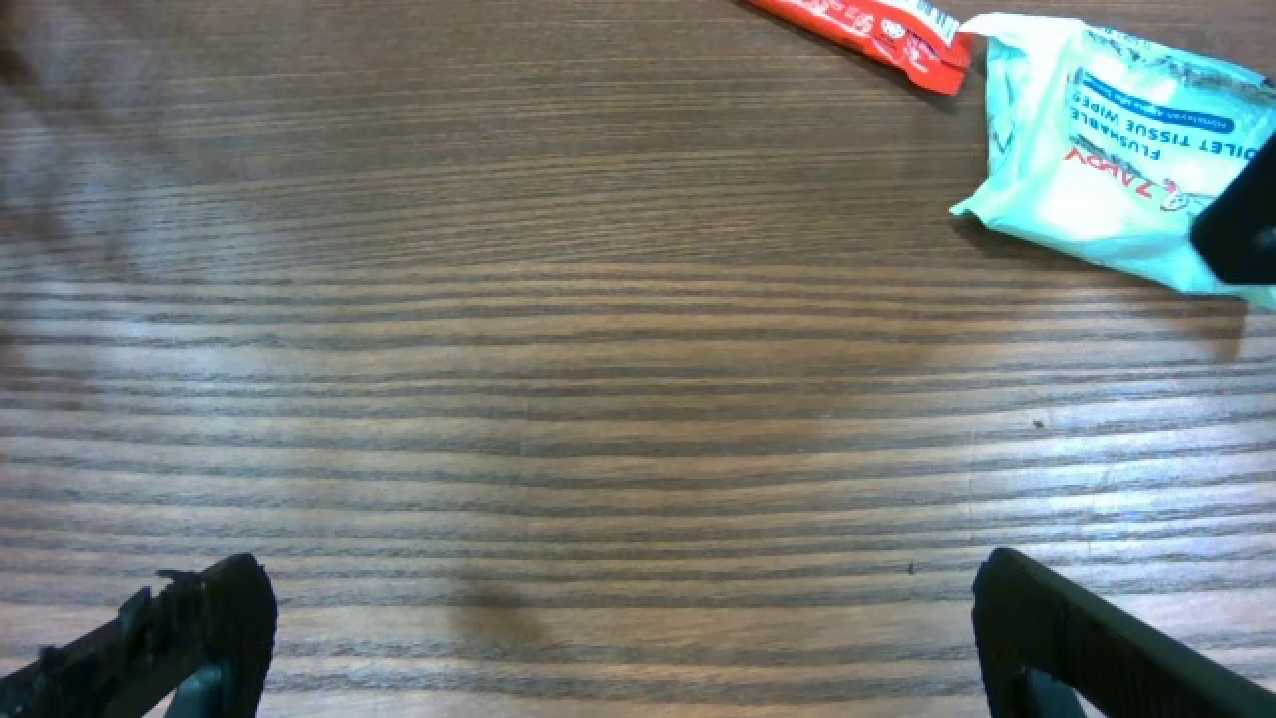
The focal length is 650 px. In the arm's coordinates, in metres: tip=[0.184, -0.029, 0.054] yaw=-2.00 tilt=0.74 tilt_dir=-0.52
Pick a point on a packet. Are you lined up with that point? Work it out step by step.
Packet: at (1131, 120)
Spot straight below the gripper: (611, 571)
Gap right in the image ≈ 0.146 m
Gap up in the image ≈ 0.126 m
Image right, in the arm's axes = (cos(yaw), sin(yaw)) = (cos(-2.00), sin(-2.00)) = (-0.416, -0.909)
Image up, in the arm's axes = (-sin(yaw), cos(yaw)) = (0.909, -0.416)
Move = gap right × image right + gap up × image up = 0.146 × (-0.416, -0.909) + 0.126 × (0.909, -0.416) = (0.054, -0.185) m
Goal = tip + move = (0.184, -0.029) + (0.054, -0.185) = (0.238, -0.214) m
Length of the move = √(0.054² + (-0.185)²) = 0.193 m
Lined up (within 0.02 m)? 0.193 ≥ 0.02, so no
